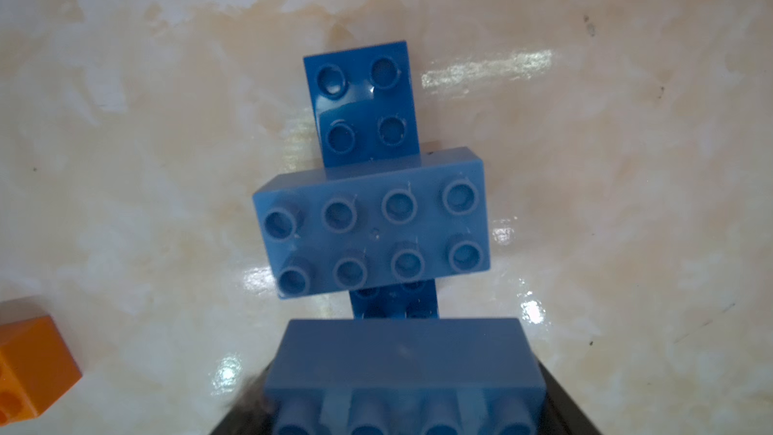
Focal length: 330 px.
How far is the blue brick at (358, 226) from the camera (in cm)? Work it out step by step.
Real span ~ 6.1 cm
Endpoints: (264, 241), (485, 207)
Apparent span = sqrt((485 - 264)**2 + (241 - 207)**2) = 224 px
Distance = focal length * real span / apparent span = 330 * 6.1 / 224 = 9.0 cm
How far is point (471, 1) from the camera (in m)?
0.113
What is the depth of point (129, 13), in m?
0.113
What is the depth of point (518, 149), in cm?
12.6
